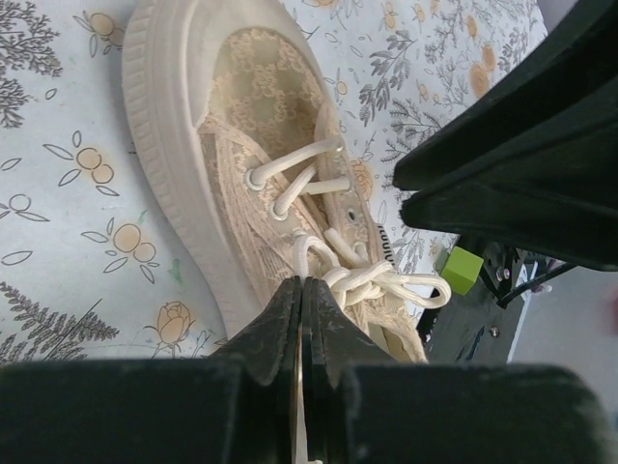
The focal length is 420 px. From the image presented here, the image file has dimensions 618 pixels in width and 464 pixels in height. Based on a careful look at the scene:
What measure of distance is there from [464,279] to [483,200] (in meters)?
0.200

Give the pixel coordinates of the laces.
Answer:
(366, 282)

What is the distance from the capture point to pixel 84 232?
0.172 meters

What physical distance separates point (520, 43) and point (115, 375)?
58.6 cm

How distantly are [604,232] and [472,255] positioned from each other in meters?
0.196

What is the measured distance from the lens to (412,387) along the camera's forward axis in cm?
3.2

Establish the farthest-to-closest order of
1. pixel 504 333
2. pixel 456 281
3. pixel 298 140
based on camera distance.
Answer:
1. pixel 504 333
2. pixel 456 281
3. pixel 298 140

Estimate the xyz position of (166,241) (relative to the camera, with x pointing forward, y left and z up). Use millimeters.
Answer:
(195, 67, -4)

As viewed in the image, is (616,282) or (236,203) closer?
(236,203)

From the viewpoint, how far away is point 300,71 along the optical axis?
19.2cm

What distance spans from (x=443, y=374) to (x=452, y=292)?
1.109ft

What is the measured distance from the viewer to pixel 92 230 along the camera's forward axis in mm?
175

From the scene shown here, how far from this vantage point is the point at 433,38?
36.4cm

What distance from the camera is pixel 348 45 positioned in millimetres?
289

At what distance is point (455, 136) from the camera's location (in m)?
0.163

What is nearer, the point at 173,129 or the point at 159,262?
the point at 173,129

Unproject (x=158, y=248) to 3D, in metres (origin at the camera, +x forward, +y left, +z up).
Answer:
(0.192, 0.069, -0.008)

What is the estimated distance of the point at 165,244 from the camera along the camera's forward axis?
195mm
